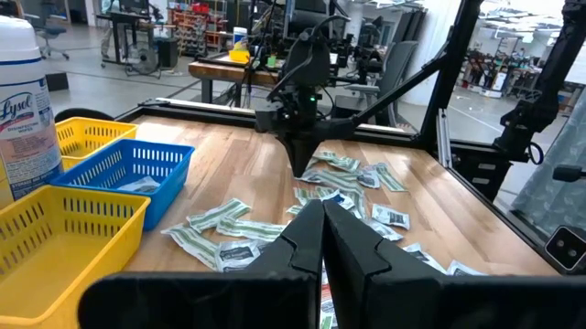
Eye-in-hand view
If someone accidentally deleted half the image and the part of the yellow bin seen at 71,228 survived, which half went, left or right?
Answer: Right.
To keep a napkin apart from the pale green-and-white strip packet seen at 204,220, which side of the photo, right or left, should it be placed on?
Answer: Right.
